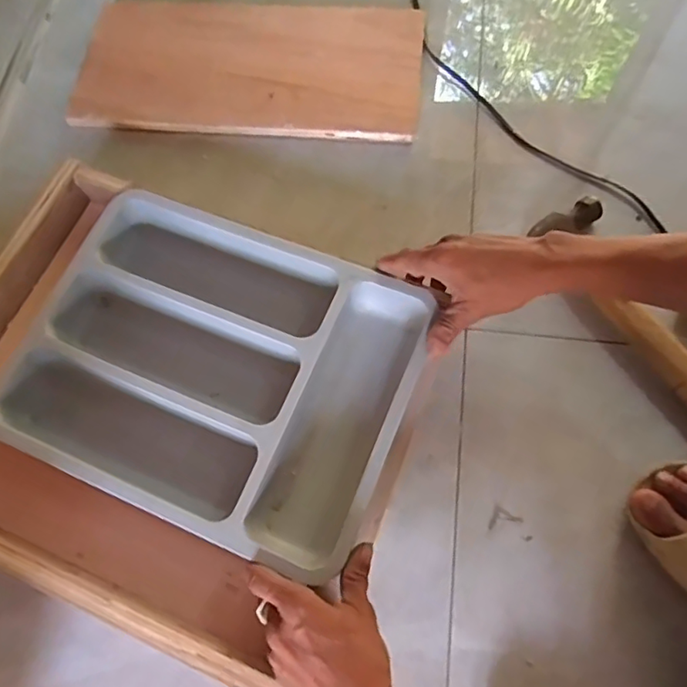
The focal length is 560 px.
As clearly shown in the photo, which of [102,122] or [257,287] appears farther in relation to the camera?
[102,122]

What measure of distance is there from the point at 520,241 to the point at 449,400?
167 millimetres

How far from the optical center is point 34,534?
51.2 centimetres

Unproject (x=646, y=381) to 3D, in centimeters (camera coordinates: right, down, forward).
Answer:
(29.9, 3.7, 56.1)

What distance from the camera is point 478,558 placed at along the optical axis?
51.0cm

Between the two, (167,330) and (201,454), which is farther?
(167,330)

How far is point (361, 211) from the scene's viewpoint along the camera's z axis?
64.8cm

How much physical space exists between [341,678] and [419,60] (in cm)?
68.0

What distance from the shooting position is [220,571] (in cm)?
50.4

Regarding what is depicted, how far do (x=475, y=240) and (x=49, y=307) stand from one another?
1.346ft

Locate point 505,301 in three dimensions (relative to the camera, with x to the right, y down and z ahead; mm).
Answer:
(138, -36, 481)

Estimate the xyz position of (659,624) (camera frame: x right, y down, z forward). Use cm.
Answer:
(27.3, 24.3, 49.2)

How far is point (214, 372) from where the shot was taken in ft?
1.846

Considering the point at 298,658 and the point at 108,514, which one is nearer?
the point at 298,658

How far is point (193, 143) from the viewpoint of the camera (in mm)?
695

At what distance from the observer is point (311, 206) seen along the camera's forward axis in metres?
0.654

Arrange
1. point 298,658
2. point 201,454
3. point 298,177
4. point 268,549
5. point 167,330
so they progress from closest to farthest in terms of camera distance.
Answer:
point 298,658, point 268,549, point 201,454, point 167,330, point 298,177

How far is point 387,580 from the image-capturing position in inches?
19.50

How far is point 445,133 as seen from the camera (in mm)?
677

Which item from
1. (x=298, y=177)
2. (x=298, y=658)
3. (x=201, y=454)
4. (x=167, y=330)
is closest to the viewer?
(x=298, y=658)

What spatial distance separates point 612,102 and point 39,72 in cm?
73.5

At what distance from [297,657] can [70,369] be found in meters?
0.347

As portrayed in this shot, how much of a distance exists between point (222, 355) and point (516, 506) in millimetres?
320
